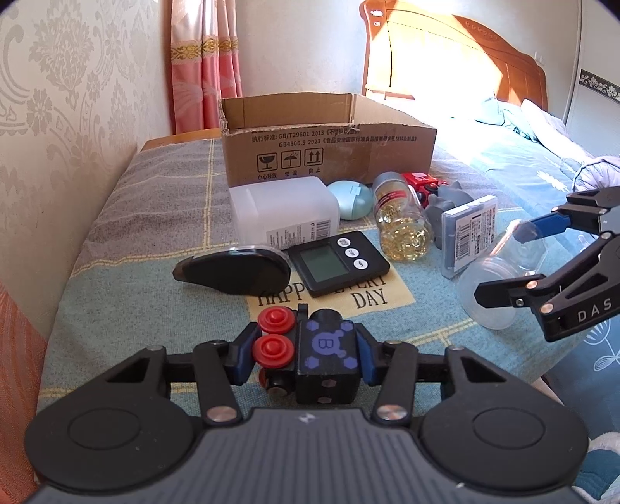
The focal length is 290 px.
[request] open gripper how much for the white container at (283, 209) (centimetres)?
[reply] Maybe 8 cm.
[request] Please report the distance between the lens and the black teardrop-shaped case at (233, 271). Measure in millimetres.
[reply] Somewhere near 191 mm.
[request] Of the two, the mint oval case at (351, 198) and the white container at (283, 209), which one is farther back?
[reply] It's the mint oval case.
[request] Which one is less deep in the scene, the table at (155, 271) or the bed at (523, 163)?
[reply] That would be the table.
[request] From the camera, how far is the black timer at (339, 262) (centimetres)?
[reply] It's roughly 22 cm from the lens.
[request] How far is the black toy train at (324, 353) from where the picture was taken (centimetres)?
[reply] I'd estimate 12 cm.
